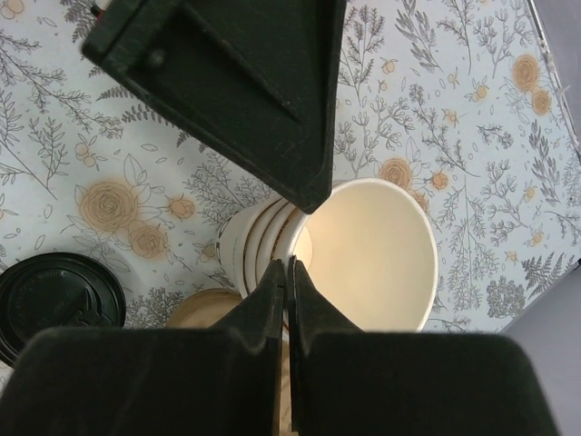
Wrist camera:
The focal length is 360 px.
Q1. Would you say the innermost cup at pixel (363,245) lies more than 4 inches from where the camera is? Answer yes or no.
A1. Yes

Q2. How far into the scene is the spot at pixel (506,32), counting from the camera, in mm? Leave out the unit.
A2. 382

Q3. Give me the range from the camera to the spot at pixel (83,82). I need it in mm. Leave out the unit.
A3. 269

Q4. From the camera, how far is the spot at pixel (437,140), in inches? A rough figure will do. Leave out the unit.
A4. 15

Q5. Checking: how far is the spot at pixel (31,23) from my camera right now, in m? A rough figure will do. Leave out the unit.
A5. 0.25

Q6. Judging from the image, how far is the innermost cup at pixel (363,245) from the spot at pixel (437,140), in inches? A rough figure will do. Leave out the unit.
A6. 9

